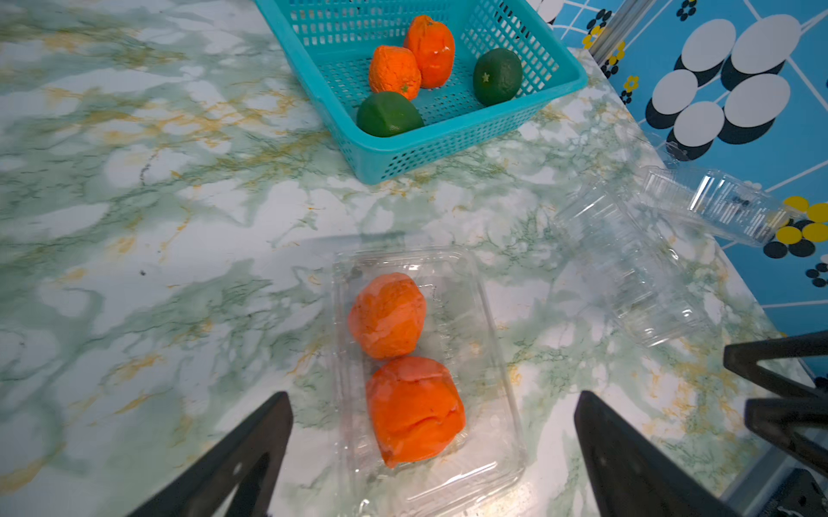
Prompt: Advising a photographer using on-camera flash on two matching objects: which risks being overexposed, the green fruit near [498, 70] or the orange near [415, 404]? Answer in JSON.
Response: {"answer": "the orange"}

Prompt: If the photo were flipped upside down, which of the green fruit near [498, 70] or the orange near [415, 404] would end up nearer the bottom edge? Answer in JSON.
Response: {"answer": "the green fruit"}

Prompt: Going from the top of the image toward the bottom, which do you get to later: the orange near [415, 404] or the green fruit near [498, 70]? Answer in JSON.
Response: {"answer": "the orange"}

